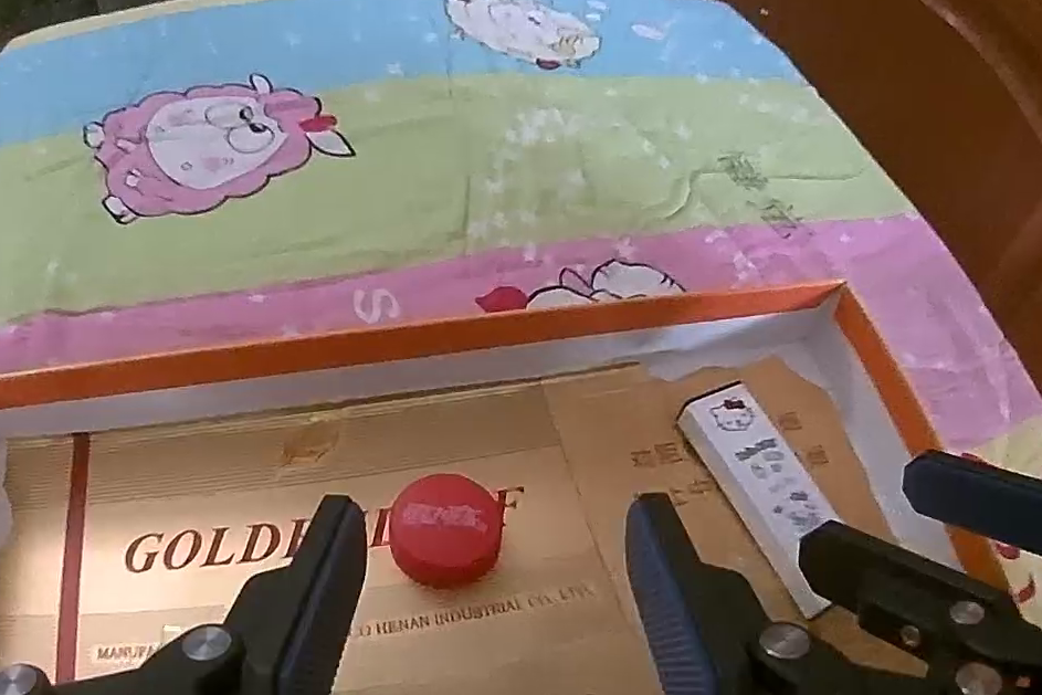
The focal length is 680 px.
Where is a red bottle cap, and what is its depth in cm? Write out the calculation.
Pixel: (442, 518)
Opposite edges: (389, 529), (502, 529)
Size in pixels = 502 - 389 = 113 px
Actual size ≈ 2.9 cm
Distance from the camera = focal length · actual size / size in pixels = 680 · 2.9 / 113 = 17.5 cm
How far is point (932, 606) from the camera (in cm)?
10.7
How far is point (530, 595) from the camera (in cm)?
17.1
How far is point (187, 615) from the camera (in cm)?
15.3
